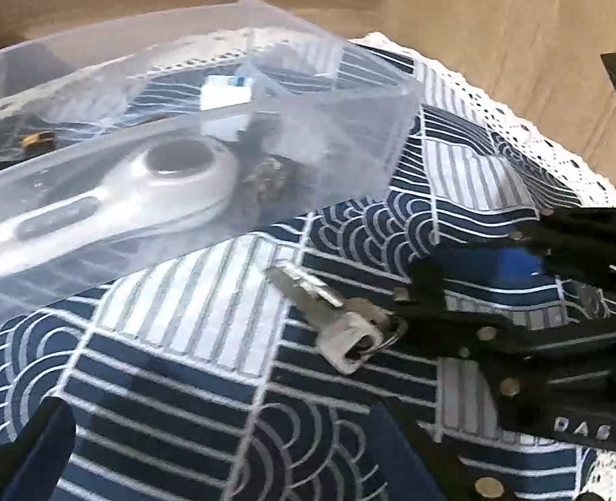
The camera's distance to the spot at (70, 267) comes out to 145 mm.
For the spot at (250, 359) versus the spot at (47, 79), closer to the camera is the spot at (250, 359).
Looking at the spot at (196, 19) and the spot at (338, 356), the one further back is the spot at (196, 19).
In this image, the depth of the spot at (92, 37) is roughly 215 mm.
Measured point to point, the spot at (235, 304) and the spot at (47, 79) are 209 mm apart.
